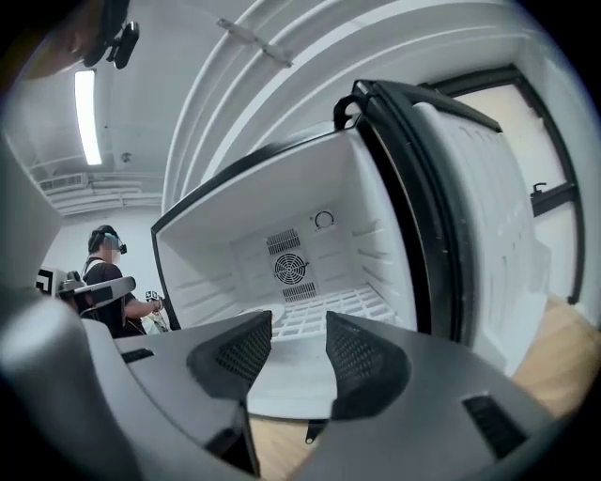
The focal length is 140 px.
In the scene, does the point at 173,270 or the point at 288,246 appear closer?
the point at 173,270

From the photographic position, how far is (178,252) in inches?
9.61

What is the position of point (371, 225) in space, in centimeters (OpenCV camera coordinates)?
(9.4, -2.2, 17.4)

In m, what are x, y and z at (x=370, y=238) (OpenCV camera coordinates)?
(0.102, -0.007, 0.193)

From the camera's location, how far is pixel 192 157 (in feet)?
2.890

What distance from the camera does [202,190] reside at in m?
0.176

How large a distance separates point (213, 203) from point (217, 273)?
0.217 m

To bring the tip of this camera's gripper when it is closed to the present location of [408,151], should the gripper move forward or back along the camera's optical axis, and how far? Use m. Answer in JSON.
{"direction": "back", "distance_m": 0.020}

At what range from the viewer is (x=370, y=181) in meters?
0.139

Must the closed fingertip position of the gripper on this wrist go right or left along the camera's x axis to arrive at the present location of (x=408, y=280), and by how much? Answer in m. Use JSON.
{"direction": "right", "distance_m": 0.123}

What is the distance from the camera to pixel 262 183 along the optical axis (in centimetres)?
18.6

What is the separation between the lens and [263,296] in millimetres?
385

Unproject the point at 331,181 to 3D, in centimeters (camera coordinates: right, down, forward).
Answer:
(5.4, -10.4, 22.7)

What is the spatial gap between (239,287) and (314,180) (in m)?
0.354

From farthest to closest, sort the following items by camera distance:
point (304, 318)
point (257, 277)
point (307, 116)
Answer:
point (307, 116), point (257, 277), point (304, 318)

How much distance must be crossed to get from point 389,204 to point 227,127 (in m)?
1.080

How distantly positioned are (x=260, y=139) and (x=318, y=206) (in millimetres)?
920

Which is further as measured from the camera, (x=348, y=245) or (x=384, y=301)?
(x=348, y=245)

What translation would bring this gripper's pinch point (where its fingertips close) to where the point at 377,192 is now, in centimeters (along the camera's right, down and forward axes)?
(9.0, -10.8, 3.1)

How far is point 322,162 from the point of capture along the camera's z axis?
16.8 cm

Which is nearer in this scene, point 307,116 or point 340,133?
point 340,133

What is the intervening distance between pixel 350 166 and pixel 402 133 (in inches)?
3.35

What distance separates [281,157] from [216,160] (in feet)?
3.919

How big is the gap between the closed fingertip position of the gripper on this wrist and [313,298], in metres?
0.262

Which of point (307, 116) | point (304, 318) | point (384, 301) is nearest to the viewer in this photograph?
point (384, 301)

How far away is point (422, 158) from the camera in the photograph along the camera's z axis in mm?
80

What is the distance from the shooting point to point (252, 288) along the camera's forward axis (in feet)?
1.288
